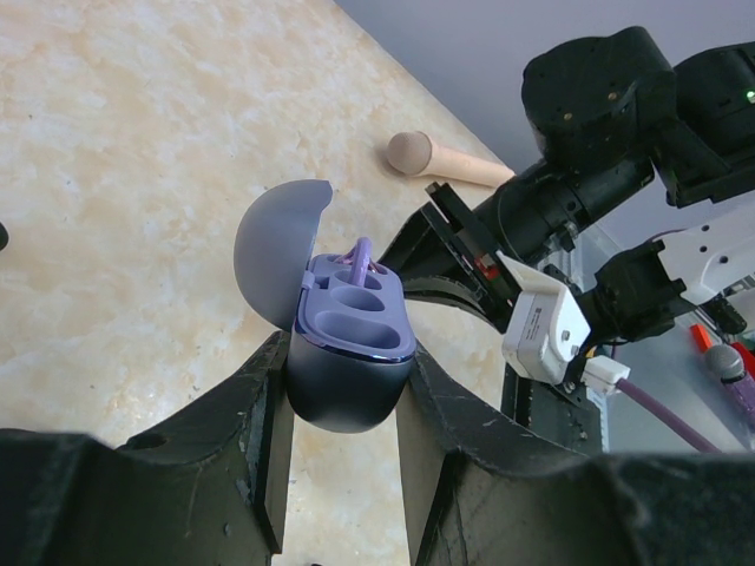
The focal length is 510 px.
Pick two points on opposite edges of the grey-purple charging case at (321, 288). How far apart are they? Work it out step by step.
True size ≈ 6.5 cm
Edge pixels: (276, 188), (381, 421)
Size in pixels = √((381 − 276)² + (421 − 188)²) = 256 px
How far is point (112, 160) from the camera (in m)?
0.36
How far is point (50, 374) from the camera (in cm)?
27.9
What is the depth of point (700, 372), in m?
0.82
